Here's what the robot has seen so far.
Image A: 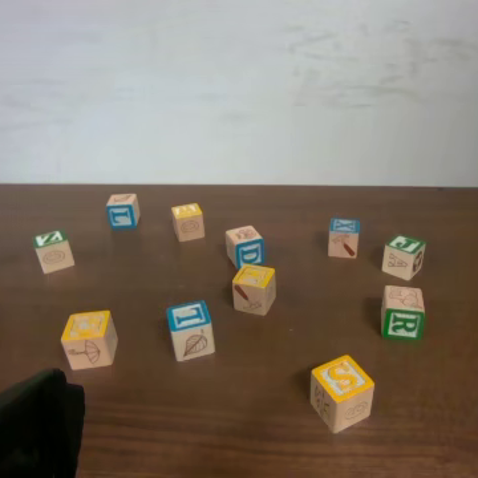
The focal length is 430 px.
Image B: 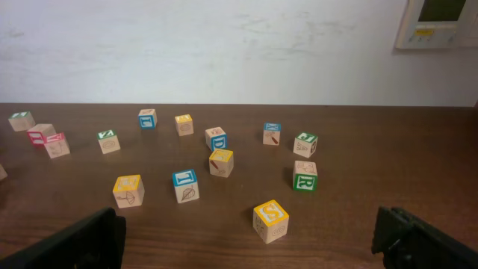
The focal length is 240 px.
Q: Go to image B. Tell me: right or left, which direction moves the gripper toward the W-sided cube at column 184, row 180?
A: left
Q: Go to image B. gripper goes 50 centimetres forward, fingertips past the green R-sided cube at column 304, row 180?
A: yes
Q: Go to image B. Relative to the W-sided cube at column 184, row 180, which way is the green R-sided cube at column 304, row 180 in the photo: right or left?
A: right
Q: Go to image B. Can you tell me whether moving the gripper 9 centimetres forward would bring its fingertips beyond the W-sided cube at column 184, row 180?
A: no
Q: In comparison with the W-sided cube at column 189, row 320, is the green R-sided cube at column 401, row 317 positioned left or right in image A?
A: right
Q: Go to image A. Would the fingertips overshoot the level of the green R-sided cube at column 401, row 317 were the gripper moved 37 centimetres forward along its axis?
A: yes
